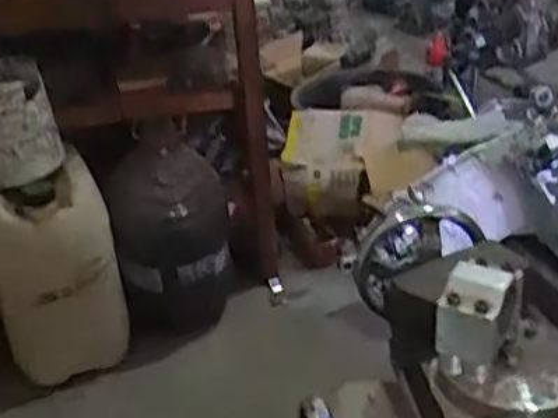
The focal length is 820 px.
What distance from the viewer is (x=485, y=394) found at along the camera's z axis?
589mm

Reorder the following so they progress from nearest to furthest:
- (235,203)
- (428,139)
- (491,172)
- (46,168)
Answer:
(46,168) < (491,172) < (235,203) < (428,139)

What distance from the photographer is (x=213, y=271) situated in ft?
5.957

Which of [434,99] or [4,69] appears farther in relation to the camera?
[434,99]

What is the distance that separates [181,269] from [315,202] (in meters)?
0.493

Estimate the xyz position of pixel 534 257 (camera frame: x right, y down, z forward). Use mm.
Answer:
(576, 110, 1847)

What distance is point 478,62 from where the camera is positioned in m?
2.747

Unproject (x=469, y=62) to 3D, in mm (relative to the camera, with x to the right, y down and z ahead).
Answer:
(630, -486, 2722)

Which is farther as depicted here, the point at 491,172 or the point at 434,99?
the point at 434,99

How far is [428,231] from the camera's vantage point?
823 millimetres

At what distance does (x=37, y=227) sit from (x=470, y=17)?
154.6 cm

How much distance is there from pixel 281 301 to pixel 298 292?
0.202 ft

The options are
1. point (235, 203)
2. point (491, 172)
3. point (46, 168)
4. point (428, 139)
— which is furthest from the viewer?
point (428, 139)

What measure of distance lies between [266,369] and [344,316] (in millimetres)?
219

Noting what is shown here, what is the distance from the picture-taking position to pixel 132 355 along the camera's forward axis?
1.875 m

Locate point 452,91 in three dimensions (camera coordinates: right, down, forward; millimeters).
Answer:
(553, -375, 2622)

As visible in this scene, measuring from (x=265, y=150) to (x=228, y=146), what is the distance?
0.102 metres

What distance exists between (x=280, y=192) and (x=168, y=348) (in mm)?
522

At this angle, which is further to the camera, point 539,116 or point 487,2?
point 487,2

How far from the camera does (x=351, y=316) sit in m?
1.927

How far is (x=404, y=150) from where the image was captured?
2232 millimetres

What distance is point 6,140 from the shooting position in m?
1.490

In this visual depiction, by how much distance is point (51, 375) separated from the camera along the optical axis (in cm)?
177.7
